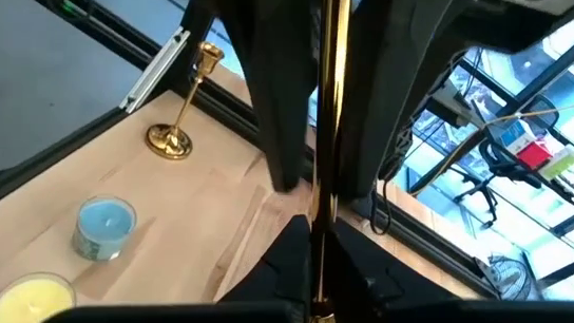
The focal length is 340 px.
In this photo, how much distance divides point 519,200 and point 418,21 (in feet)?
14.256

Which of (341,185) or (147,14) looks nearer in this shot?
(341,185)

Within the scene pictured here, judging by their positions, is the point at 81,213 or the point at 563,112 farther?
the point at 563,112

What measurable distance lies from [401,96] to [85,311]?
0.251 ft

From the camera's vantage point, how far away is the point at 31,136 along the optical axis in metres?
1.357

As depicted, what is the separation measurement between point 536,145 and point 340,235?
7.918ft

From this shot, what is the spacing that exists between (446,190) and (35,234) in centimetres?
336.2

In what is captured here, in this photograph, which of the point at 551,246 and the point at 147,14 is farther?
the point at 551,246

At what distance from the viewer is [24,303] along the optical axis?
0.824 ft

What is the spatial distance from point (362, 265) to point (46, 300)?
0.289 metres

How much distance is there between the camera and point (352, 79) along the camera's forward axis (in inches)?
3.35

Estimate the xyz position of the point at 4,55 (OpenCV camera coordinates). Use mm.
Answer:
(-1300, -488, 1584)

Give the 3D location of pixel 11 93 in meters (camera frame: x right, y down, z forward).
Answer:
(-1.168, -0.288, 1.451)

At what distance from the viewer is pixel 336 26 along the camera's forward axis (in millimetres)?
71

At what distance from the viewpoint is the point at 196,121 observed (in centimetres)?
57.0

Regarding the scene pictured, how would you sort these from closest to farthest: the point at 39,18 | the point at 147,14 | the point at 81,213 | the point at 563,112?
the point at 81,213
the point at 39,18
the point at 147,14
the point at 563,112

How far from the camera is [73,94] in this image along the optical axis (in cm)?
162.8

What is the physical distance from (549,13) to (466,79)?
3803 millimetres

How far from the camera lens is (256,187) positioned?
538 millimetres

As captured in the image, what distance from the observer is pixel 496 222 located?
324.1 cm

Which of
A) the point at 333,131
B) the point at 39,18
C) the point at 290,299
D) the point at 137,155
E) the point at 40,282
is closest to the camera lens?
the point at 290,299

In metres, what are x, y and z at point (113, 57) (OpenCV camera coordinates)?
(-0.290, -0.174, 0.576)

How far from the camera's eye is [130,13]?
237.7cm
